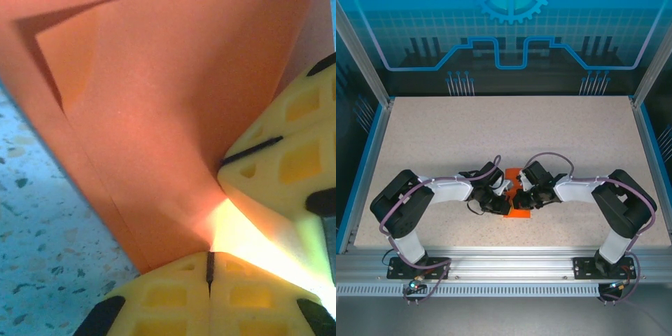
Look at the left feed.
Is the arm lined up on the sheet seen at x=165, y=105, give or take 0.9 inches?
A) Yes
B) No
B
